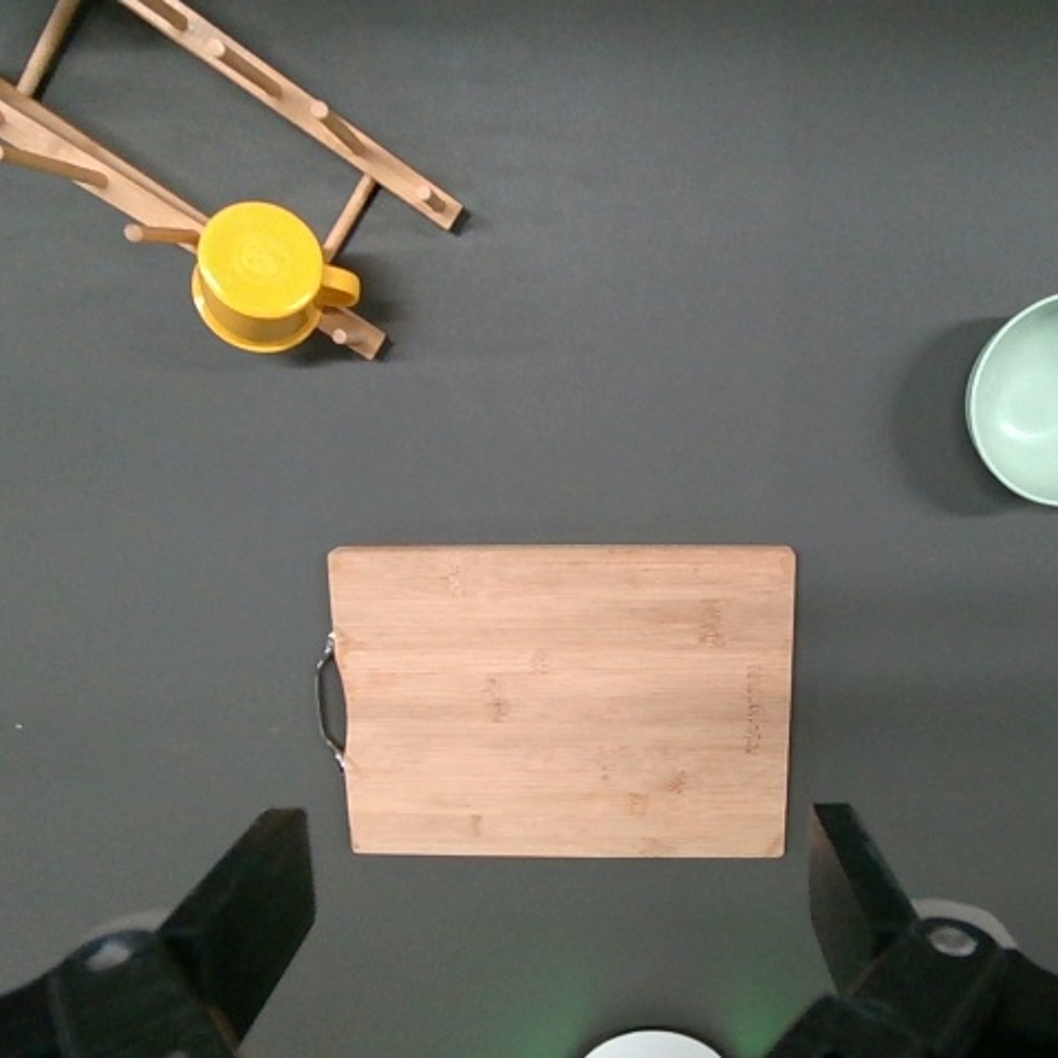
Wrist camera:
Let's figure out how wide the wooden board at (x=554, y=699) is. Use inches. Round it.
Answer: 13
How far is the wooden board at (x=554, y=699) from me, looking through this camera, in inches? Round it.
Answer: 25
